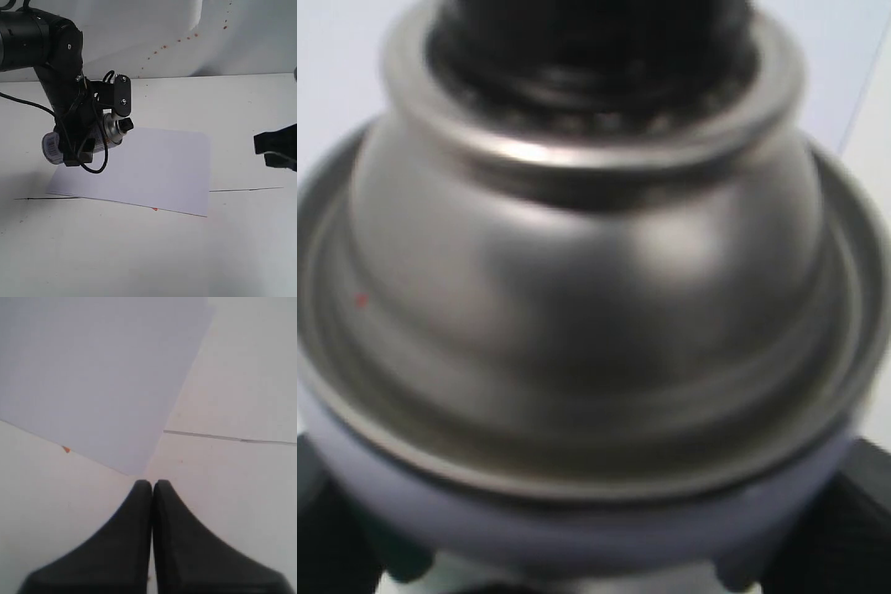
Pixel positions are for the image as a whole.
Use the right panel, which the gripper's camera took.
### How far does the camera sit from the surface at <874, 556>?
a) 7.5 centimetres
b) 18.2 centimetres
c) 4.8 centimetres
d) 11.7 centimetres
a) 7.5 centimetres

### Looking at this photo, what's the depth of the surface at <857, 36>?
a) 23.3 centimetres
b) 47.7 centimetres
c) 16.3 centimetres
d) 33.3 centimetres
c) 16.3 centimetres

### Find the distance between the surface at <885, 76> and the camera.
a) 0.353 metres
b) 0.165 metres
b) 0.165 metres

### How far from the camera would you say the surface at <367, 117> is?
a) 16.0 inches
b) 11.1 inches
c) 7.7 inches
c) 7.7 inches

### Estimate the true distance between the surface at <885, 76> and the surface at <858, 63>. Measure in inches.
0.3 inches

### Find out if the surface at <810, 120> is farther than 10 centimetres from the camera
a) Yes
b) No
a) Yes

